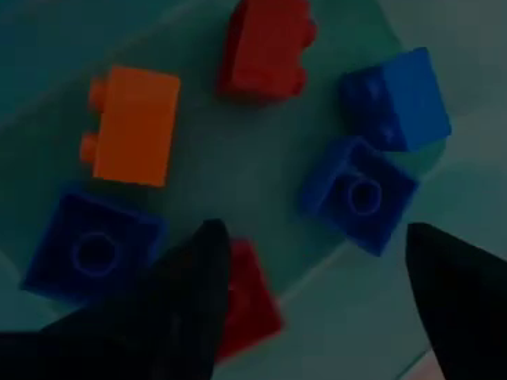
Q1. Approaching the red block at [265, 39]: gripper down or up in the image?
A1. Up

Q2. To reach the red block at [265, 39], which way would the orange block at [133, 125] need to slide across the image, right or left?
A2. Right

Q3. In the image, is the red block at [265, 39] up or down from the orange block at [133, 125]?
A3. Up

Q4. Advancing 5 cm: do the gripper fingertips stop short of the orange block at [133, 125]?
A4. No

